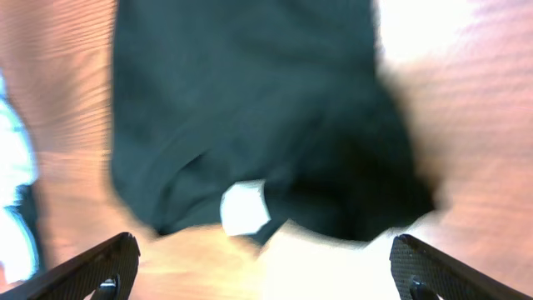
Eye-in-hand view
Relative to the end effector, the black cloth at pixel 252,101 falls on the left.
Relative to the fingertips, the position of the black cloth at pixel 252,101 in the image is higher.
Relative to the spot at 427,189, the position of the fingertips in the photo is lower.
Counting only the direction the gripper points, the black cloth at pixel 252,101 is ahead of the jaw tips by 16cm.
